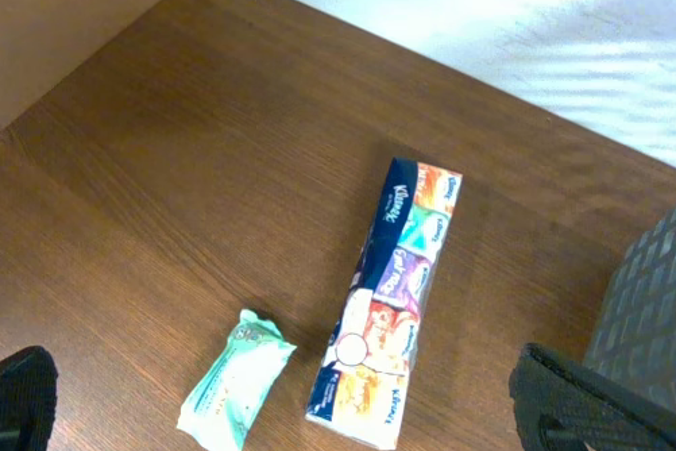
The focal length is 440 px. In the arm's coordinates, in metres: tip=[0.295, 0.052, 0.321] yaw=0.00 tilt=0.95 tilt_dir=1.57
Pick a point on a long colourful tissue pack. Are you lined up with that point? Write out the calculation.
Long colourful tissue pack: pixel (358, 399)
Going straight down, the gripper lands at: (301, 432)
Gap right in the picture ~ 0.045 m
Gap up in the picture ~ 0.022 m
Picture right, in the arm's axes = (cos(yaw), sin(yaw)) = (cos(0.00), sin(0.00)) = (1.000, 0.000)
Picture up, in the arm's axes = (-sin(yaw), cos(yaw)) = (0.000, 1.000)
Move = gap right * picture right + gap up * picture up = 0.045 * (1.000, 0.000) + 0.022 * (0.000, 1.000) = (0.045, 0.022) m
Goal = tip + move = (0.295, 0.052) + (0.045, 0.022) = (0.340, 0.074) m
Distance to move = sqrt(0.045**2 + 0.022**2) = 0.050 m
Lined up (within 0.02 m)? 0.050 >= 0.02, so no
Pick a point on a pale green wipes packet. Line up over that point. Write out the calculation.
Pale green wipes packet: pixel (223, 403)
Going straight down, the gripper lands at: (301, 432)
Gap right in the picture ~ -0.067 m
Gap up in the picture ~ 0.021 m
Picture right, in the arm's axes = (cos(yaw), sin(yaw)) = (cos(0.00), sin(0.00)) = (1.000, 0.000)
Picture up, in the arm's axes = (-sin(yaw), cos(yaw)) = (0.000, 1.000)
Move = gap right * picture right + gap up * picture up = -0.067 * (1.000, 0.000) + 0.021 * (0.000, 1.000) = (-0.067, 0.021) m
Goal = tip + move = (0.295, 0.052) + (-0.067, 0.021) = (0.228, 0.073) m
Distance to move = sqrt((-0.067)**2 + 0.021**2) = 0.070 m
Lined up already (within 0.02 m)? 0.070 >= 0.02, so no
